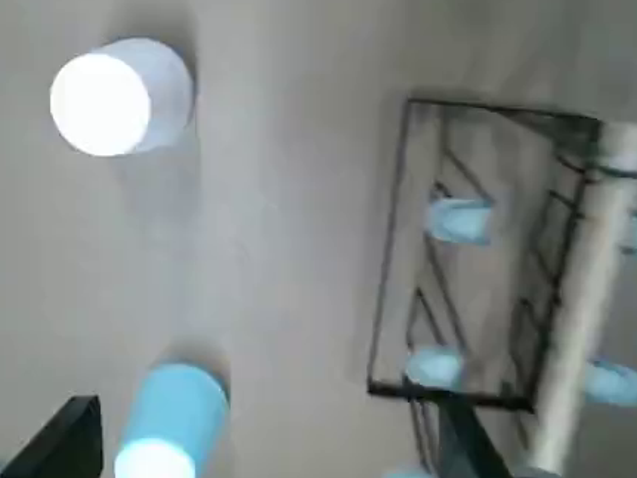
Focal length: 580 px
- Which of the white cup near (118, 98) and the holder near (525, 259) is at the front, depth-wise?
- The white cup
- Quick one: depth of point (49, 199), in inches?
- Around 16.6 in
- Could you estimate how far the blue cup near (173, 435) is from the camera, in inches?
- Around 15.3 in
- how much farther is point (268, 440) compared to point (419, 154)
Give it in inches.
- Around 2.8 in
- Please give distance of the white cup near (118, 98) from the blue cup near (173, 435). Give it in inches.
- Around 8.8 in
